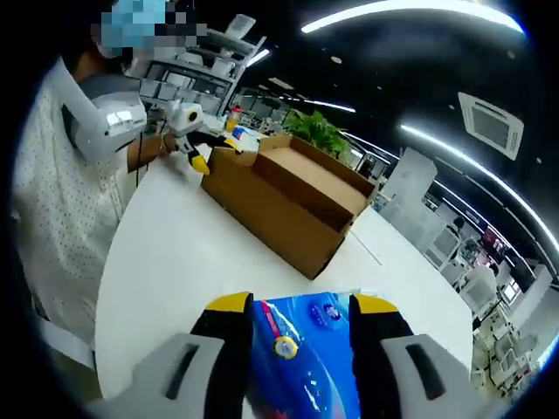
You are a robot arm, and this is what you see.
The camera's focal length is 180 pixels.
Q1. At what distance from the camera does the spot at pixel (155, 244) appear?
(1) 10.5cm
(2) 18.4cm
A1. (2)

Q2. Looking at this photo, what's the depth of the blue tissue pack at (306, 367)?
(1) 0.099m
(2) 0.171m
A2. (1)

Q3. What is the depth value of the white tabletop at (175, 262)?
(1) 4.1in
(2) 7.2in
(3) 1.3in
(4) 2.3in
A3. (2)

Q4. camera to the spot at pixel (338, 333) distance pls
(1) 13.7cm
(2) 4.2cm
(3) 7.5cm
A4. (1)

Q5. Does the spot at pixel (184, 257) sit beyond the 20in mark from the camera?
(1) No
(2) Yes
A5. (1)

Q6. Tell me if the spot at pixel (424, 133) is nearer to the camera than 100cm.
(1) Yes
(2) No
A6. (2)

